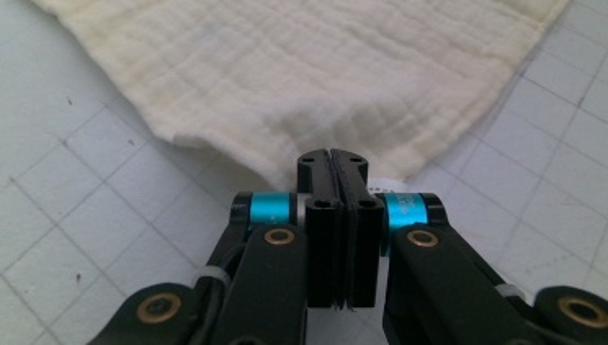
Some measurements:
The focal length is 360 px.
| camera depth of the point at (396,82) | 14.3 cm |
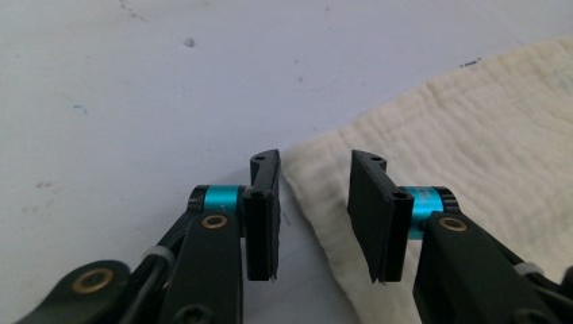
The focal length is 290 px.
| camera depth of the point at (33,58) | 13.1 cm |
